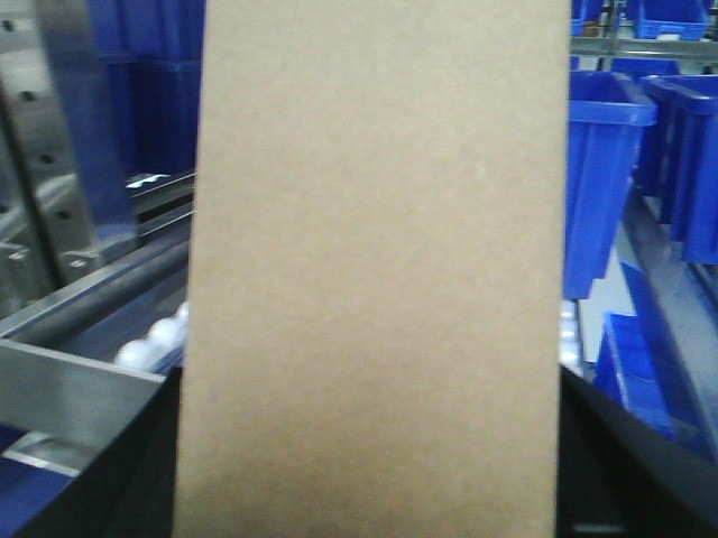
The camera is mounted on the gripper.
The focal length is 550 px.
Distance, the cardboard box at x=377, y=269 to the spot at pixel x=523, y=173?
~2.6 centimeters.
Distance, the spot at pixel x=298, y=465 to the spot at pixel x=352, y=521?
~1.1 centimeters.
Distance, the spot at pixel x=695, y=126 to the spot at pixel x=481, y=281?
~54.6 centimeters.
Distance, the spot at pixel x=504, y=229 to the spot at pixel x=259, y=46?
~4.7 centimeters.
Of the spot at pixel x=695, y=126 and the spot at pixel x=481, y=281, which one is farther from the camera?
The spot at pixel x=695, y=126.
How far is the cardboard box at x=377, y=269 from me, looking through this camera?
~8.5 centimeters.
Range to the spot at pixel x=523, y=173?
~8.4 centimeters.
